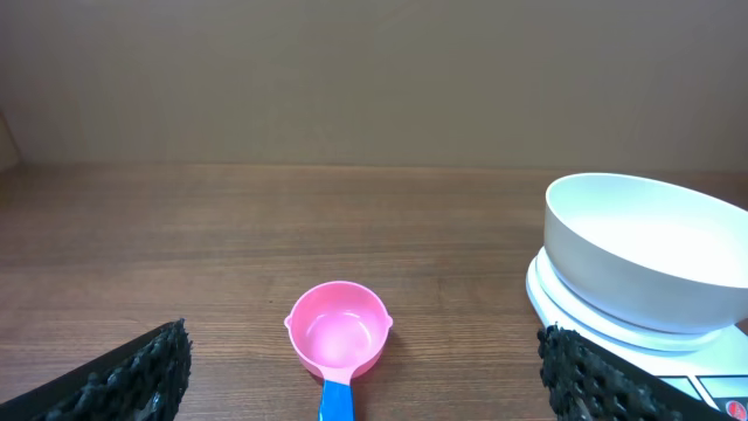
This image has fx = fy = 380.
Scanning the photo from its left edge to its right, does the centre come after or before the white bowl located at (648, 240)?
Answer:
before
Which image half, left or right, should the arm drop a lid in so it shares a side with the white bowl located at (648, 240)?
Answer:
right
